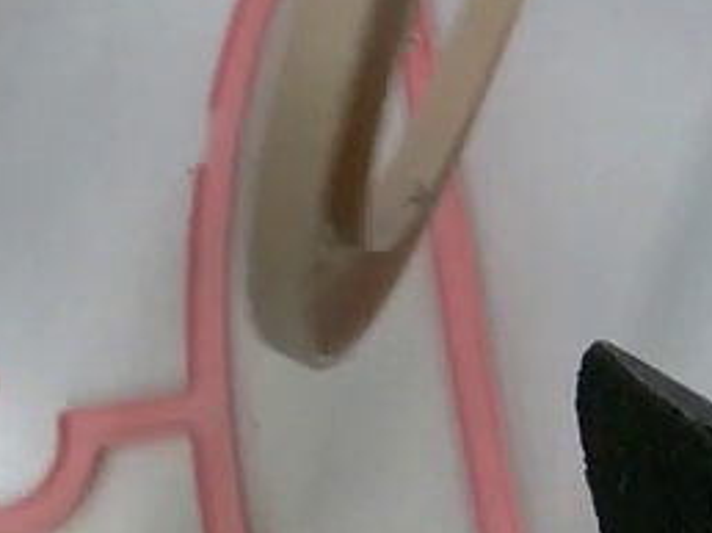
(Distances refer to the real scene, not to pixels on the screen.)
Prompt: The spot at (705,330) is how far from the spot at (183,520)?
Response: 0.201 m

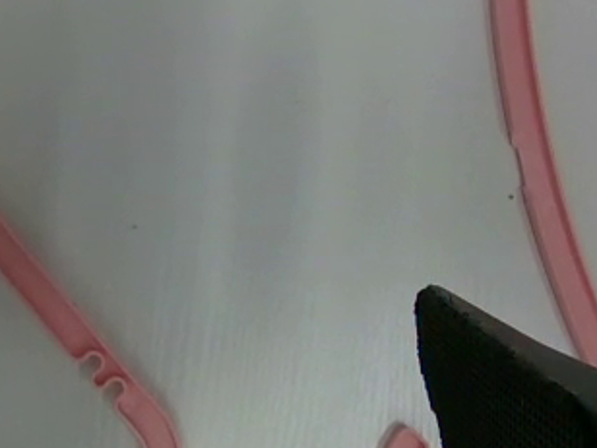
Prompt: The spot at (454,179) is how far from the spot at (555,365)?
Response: 0.257 m

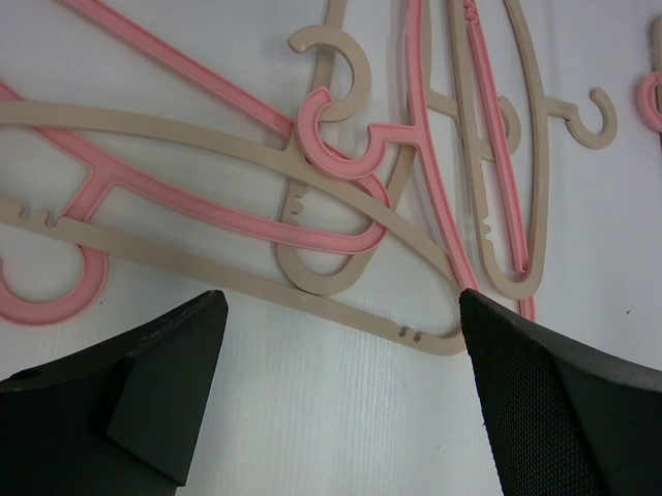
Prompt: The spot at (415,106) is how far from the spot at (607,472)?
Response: 0.344 m

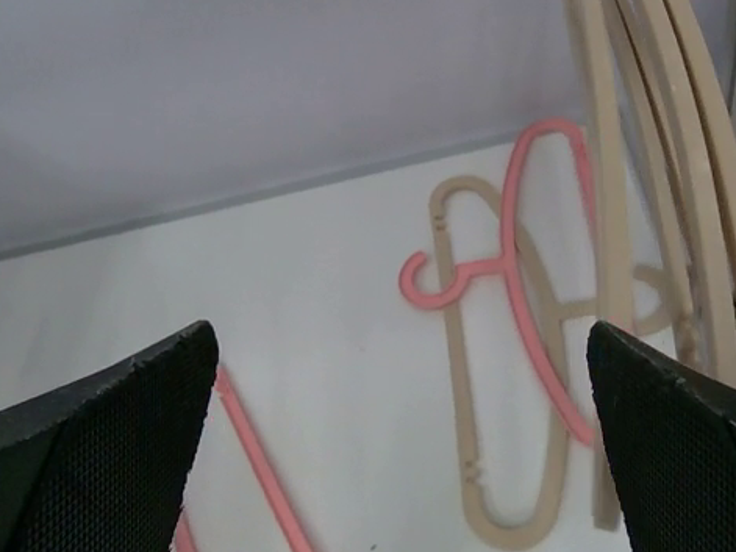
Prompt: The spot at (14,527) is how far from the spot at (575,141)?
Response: 0.728 m

